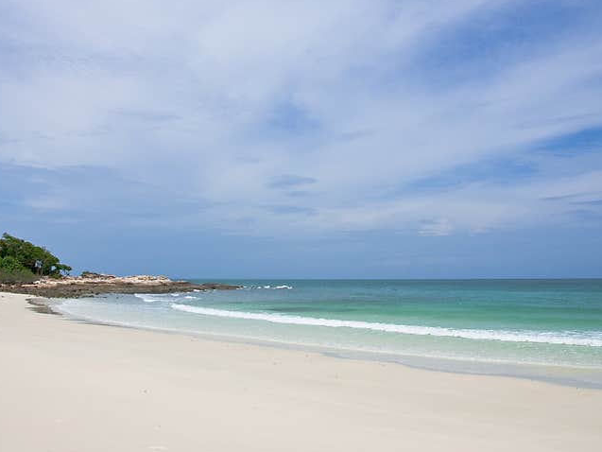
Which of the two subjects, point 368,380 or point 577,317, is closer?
point 368,380

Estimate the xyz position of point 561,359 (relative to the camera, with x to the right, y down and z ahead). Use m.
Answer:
(7.61, 3.98, 13.39)

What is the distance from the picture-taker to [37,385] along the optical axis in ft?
23.1

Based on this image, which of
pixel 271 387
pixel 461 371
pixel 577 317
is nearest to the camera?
pixel 271 387

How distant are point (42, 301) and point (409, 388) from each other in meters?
37.6

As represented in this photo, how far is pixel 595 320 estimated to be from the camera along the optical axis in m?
25.1

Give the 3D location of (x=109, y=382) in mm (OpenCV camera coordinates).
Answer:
(-3517, 2878, 7686)

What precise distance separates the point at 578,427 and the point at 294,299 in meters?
45.2

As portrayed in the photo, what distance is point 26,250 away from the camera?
72.5 metres

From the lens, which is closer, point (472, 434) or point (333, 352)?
point (472, 434)

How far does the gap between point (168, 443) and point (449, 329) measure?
1807 centimetres

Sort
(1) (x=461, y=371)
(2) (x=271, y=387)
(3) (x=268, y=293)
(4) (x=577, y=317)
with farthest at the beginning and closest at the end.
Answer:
(3) (x=268, y=293)
(4) (x=577, y=317)
(1) (x=461, y=371)
(2) (x=271, y=387)

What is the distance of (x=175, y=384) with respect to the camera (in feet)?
26.0

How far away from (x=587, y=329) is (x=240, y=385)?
18.8 m

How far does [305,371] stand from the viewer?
1040 centimetres

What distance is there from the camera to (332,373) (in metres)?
10.3

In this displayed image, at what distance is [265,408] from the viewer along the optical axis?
21.7 ft

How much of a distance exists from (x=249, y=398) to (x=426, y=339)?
12.1 meters

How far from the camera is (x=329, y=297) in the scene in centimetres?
5525

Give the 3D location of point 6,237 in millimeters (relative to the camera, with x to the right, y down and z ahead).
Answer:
(-51074, 2150, 73104)

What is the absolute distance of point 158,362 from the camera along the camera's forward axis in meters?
10.3

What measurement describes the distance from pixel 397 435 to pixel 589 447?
7.69ft
